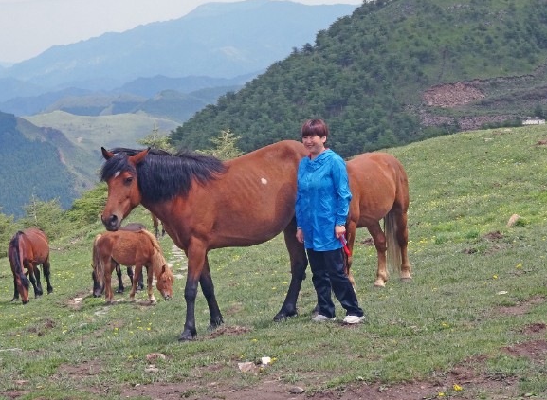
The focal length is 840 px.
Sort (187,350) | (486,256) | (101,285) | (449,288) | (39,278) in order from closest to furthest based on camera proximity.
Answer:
(187,350) < (449,288) < (486,256) < (101,285) < (39,278)

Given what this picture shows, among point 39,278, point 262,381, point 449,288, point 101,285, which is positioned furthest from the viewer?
point 39,278

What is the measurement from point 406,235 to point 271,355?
276 inches

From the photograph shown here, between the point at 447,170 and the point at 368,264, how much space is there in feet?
58.5

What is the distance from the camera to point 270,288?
19368 millimetres

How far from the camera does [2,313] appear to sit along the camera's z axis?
74.2ft

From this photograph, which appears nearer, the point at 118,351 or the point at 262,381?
the point at 262,381

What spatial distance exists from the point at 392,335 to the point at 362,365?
158 cm

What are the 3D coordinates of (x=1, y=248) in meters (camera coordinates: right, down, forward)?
(-17.42, 3.13, 53.94)

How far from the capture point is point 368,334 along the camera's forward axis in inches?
455

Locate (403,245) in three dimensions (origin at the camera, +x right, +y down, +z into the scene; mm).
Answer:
(2659, 921, 17258)

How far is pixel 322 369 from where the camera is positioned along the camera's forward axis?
997 centimetres

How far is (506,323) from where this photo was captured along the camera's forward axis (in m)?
11.4

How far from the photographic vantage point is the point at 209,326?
13976 mm

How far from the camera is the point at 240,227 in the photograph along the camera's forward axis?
13103mm

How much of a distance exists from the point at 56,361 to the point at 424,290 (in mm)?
6698

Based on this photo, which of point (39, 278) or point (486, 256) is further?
point (39, 278)

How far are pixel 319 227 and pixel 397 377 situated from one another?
339cm

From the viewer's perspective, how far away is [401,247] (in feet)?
56.6

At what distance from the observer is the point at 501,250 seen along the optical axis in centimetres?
1913

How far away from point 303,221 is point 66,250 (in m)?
28.9

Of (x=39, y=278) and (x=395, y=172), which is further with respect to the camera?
(x=39, y=278)

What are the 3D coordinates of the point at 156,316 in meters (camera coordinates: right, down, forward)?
(-2.39, 2.38, 17.31)
